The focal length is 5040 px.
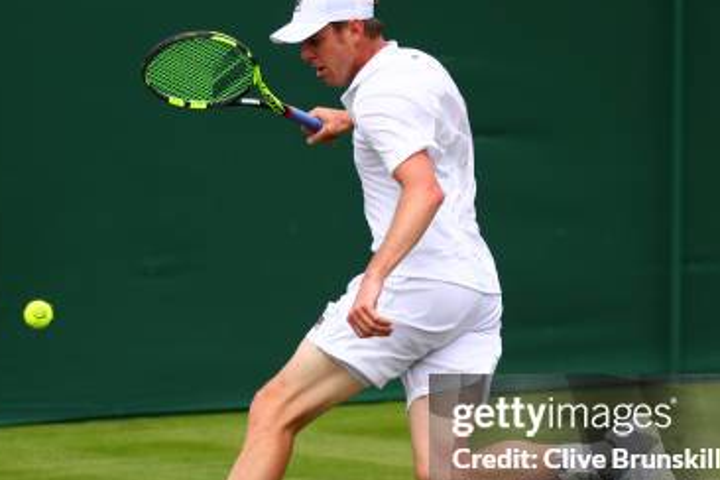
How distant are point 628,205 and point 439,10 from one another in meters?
1.82

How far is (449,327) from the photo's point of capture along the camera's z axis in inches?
536

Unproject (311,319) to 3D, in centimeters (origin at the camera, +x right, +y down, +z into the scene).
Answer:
(-23, 39, 2446)

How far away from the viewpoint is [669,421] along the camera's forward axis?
77.7 ft

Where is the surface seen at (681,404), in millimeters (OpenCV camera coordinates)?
(1580, 807, 24755)

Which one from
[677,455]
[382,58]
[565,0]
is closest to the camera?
[382,58]

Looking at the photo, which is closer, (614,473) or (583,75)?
(614,473)

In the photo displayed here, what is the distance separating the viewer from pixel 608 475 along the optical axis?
45.8 feet

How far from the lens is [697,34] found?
86.8 feet

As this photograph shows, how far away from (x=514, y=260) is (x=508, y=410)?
4.16 ft

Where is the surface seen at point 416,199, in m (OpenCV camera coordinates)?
(0.14, -0.10, 12.88)

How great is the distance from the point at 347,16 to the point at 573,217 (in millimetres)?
12378

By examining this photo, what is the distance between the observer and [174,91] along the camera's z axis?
15674mm

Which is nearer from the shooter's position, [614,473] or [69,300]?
[614,473]

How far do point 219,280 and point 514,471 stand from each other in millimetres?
10392

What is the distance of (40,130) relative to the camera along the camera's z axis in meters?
23.0

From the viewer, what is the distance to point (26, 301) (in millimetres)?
23050

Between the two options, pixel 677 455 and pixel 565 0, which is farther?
pixel 565 0

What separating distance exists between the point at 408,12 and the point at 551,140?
51.5 inches

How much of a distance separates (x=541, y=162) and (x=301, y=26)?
39.8ft

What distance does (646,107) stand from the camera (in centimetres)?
2633

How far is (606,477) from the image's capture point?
45.8ft

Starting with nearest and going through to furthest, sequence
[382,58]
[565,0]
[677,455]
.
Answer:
[382,58] → [677,455] → [565,0]
